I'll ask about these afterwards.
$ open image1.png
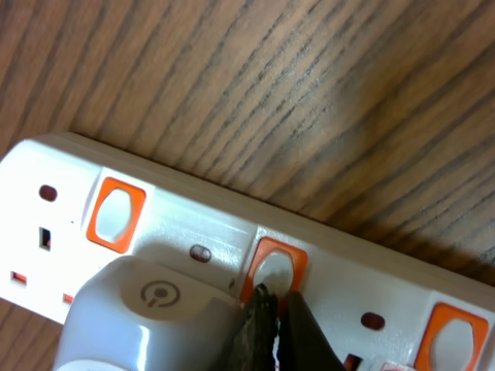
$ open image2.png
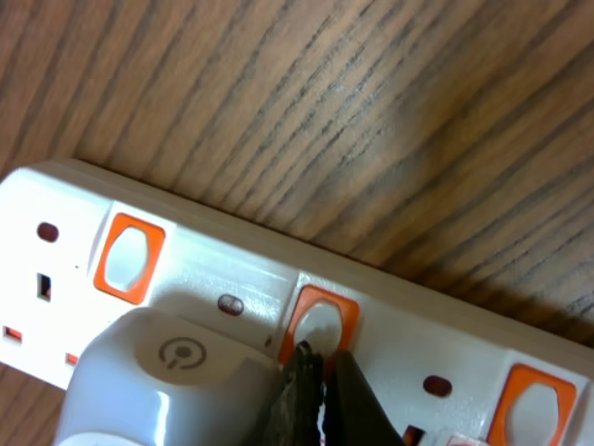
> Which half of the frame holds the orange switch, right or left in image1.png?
Left
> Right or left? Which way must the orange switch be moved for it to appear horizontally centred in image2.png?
Right
